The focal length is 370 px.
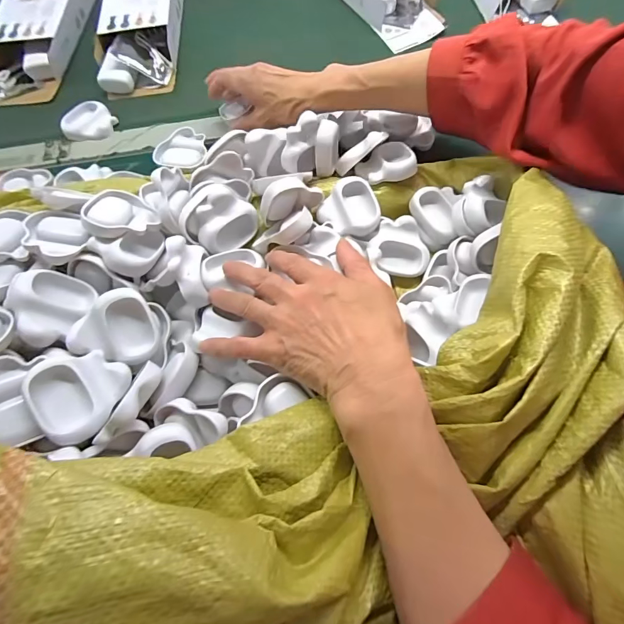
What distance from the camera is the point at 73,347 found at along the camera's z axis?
0.300 metres

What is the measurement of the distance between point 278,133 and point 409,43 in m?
0.279

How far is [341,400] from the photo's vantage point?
0.770ft

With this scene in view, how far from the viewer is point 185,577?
0.168m

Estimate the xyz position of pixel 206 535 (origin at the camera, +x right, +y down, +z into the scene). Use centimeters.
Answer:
(-4.5, 9.5, 17.8)

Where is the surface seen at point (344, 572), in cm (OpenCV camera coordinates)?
(1.7, 13.0, 20.6)

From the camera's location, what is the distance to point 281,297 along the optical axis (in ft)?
0.916

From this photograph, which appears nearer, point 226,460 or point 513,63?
point 226,460

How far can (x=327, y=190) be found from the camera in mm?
385

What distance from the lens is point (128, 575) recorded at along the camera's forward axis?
16.1cm

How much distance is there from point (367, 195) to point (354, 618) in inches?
12.91

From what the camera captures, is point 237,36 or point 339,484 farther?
point 237,36

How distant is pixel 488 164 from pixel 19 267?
0.464 meters

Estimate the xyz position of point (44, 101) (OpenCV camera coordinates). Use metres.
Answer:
(-0.372, -0.295, 0.502)

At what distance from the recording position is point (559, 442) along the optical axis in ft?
0.713

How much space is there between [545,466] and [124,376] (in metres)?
0.291

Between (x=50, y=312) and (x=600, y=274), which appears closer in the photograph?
(x=600, y=274)

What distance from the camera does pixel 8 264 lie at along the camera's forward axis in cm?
34.3

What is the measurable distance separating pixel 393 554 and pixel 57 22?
709 mm

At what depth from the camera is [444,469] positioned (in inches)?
8.60

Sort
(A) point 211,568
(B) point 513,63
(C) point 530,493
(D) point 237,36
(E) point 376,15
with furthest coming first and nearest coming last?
1. (D) point 237,36
2. (E) point 376,15
3. (B) point 513,63
4. (C) point 530,493
5. (A) point 211,568

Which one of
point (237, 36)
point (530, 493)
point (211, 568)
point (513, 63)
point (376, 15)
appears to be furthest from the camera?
point (237, 36)
